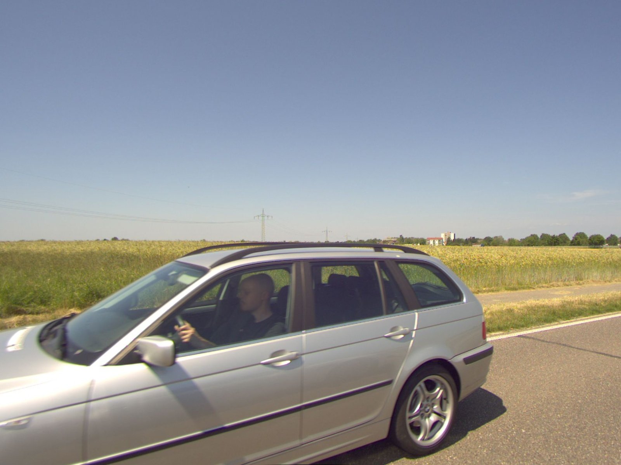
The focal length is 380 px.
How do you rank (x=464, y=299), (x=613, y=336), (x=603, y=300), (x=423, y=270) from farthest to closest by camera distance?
1. (x=603, y=300)
2. (x=613, y=336)
3. (x=423, y=270)
4. (x=464, y=299)

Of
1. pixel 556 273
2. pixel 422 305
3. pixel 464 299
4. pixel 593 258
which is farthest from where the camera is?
pixel 593 258

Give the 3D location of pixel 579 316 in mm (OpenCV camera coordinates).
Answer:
(5340, 1591, 7395)

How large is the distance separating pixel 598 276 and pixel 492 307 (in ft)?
70.3

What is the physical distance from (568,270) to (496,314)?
67.9ft

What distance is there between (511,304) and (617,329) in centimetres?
482

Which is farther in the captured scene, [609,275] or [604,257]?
[604,257]

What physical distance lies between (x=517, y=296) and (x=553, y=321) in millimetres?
589

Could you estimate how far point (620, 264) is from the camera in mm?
23136

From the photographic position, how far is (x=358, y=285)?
4.31 meters

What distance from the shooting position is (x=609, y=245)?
80.4 ft

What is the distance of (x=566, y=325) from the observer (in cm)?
379

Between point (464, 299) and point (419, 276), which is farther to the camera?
point (419, 276)

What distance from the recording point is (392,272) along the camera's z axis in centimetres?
304

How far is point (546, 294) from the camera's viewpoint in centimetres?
370

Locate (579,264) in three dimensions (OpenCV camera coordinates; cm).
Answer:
(1507, 173, 2087)

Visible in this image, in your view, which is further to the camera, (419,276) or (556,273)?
(556,273)

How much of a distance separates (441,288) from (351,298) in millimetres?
1161

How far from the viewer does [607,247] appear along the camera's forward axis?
966 inches

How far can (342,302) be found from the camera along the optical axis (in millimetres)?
4235

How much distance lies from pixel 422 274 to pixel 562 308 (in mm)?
1563

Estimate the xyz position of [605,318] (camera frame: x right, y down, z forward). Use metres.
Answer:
(5.80, 1.61, 7.31)

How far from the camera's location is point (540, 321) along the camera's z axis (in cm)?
348
